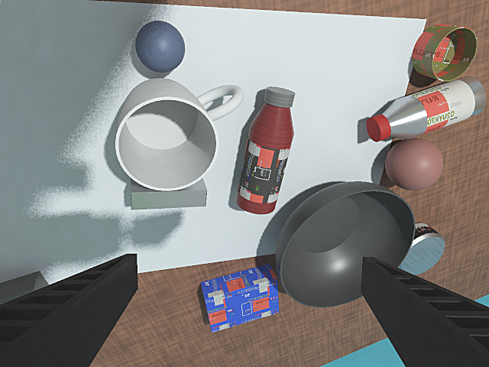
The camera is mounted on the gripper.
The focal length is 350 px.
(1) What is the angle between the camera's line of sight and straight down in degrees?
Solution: 34
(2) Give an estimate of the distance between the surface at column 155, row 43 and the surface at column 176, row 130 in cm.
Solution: 9.7
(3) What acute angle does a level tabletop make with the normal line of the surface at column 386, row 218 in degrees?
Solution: 40
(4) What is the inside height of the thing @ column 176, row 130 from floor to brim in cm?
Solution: 7.7
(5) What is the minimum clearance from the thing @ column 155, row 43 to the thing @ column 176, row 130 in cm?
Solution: 0.7
